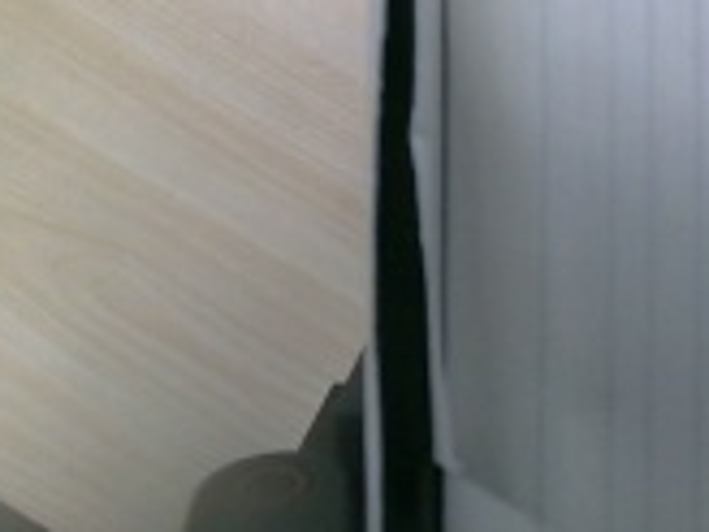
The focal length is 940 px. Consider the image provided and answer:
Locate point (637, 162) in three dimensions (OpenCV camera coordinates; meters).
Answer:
(0.019, -0.007, 0.061)

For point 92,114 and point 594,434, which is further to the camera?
point 92,114

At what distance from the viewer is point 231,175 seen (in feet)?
0.976

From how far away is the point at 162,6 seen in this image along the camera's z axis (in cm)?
29.9

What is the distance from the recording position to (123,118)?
304mm

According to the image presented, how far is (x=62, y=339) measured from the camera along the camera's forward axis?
0.313 meters

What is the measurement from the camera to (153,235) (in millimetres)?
304

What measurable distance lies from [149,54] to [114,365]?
3.72 inches

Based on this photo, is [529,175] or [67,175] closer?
[529,175]

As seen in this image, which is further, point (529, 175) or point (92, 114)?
point (92, 114)

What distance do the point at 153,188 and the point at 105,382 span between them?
0.061 meters

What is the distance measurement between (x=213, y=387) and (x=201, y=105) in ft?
0.278

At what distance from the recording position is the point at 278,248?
0.969 feet

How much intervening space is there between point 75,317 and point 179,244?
39mm

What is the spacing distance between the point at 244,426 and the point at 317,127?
9.3 centimetres

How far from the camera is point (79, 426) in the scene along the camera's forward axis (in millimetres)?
313

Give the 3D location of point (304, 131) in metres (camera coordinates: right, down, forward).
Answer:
(-0.013, -0.040, 0.291)

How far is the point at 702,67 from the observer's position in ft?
0.195

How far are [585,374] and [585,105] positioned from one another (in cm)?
1.8

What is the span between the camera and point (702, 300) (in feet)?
0.196

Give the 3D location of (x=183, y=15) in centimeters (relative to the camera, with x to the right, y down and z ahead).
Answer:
(-4.8, -7.4, 29.8)
